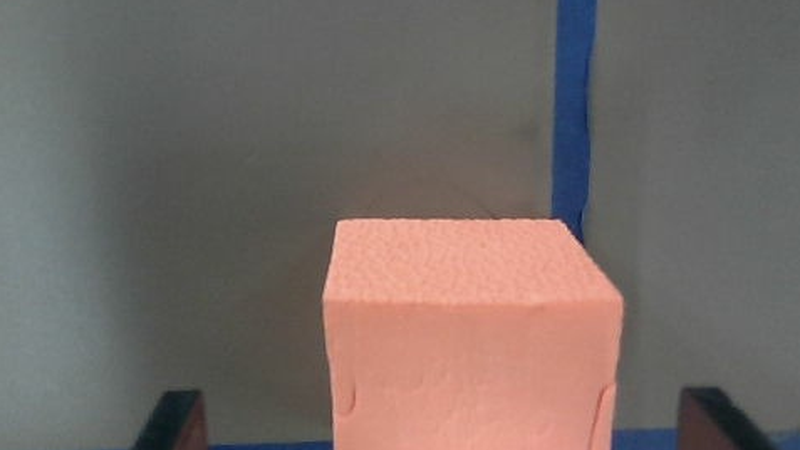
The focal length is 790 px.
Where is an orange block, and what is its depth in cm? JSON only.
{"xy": [472, 331], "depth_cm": 15.6}
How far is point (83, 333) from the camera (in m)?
0.221
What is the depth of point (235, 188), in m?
0.210
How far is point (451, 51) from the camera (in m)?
0.201
